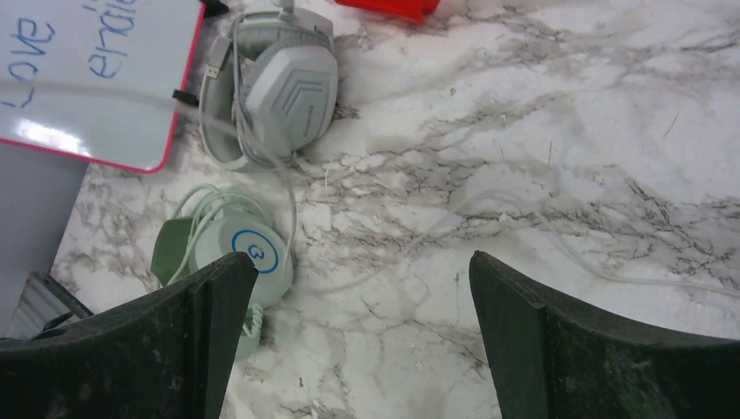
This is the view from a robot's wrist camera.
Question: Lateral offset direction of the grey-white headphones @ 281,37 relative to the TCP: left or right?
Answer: left

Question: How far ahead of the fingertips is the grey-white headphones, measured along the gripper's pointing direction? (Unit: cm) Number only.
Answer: 28.9

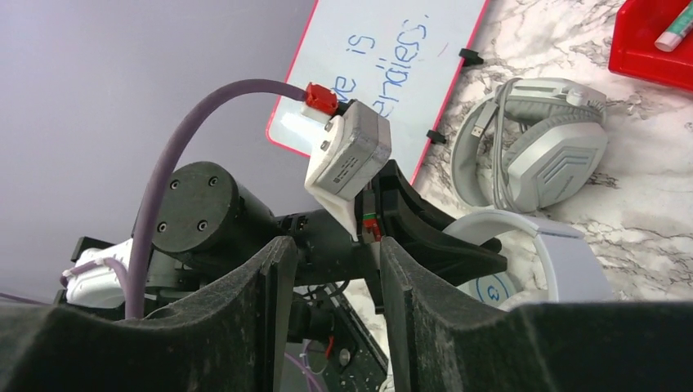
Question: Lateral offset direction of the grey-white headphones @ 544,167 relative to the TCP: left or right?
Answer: right

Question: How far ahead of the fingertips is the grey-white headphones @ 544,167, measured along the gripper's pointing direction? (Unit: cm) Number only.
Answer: 18.2

